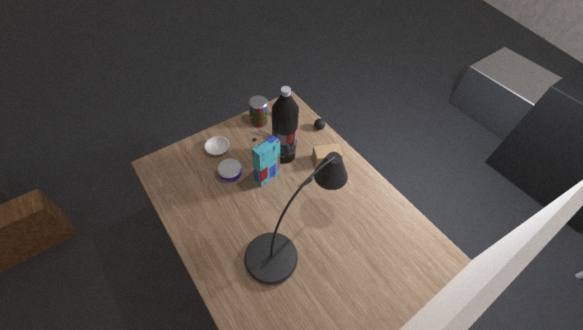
[request] What's the camera's distance to the can seen at (229, 170)?
[reply] It's about 109.2 centimetres away.
[request] What's the camera's distance to the box seen at (266, 160)?
[reply] It's about 100.7 centimetres away.
[request] What's the camera's distance to the surface at (460, 109)?
[reply] It's about 227.2 centimetres away.
[request] What's the camera's distance to the surface at (289, 137)?
[reply] It's about 105.3 centimetres away.
[request] What's the camera's distance to the bowl seen at (216, 145)?
[reply] It's about 119.8 centimetres away.
[request] What's the camera's distance to the surface at (250, 103)?
[reply] It's about 119.1 centimetres away.
[request] At what distance from the camera does the bottle seen at (285, 124) appear?
[reply] The bottle seen at (285, 124) sits about 100.0 centimetres away.
